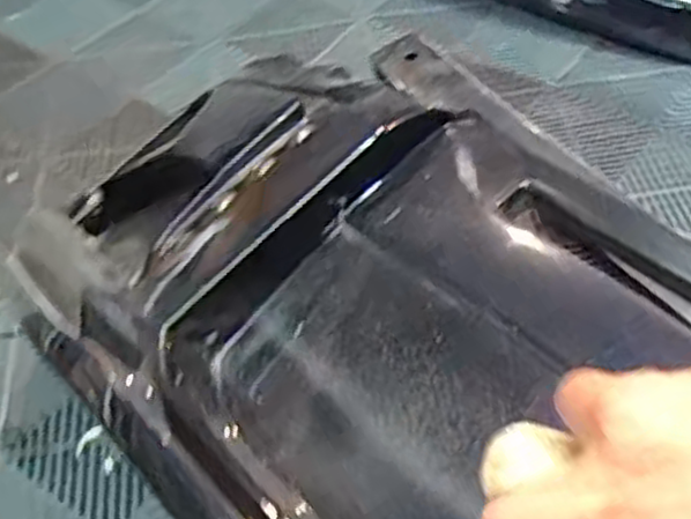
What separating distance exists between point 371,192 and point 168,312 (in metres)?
0.17

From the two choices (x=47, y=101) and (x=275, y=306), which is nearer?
(x=275, y=306)

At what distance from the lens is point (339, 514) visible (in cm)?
51.5

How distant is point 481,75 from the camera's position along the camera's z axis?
1449mm

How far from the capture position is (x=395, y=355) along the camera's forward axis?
0.56 metres

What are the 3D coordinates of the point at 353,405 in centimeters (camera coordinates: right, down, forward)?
(0.5, 9.3, 56.1)

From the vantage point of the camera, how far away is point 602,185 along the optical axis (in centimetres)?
130.9

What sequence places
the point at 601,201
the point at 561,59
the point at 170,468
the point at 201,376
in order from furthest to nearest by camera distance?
the point at 561,59 → the point at 601,201 → the point at 201,376 → the point at 170,468

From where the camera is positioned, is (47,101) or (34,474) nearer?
(34,474)

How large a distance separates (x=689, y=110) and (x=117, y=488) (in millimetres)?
1000

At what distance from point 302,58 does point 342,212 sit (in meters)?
0.94

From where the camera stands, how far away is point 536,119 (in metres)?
1.39

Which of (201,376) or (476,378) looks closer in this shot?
(476,378)

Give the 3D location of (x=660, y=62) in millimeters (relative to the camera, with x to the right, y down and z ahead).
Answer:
(523, -326, 1443)

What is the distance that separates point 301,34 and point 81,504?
35.98 inches

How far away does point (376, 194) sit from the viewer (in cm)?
64.9

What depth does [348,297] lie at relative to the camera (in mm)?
612

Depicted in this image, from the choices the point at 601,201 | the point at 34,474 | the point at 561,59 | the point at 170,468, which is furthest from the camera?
the point at 561,59

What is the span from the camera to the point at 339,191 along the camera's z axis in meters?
0.65

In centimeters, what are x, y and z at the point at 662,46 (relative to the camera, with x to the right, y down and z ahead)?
(53.8, -36.0, 147.5)

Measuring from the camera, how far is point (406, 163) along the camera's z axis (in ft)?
2.16

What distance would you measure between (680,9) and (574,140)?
35.2 centimetres

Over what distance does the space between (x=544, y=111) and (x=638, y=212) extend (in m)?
0.24
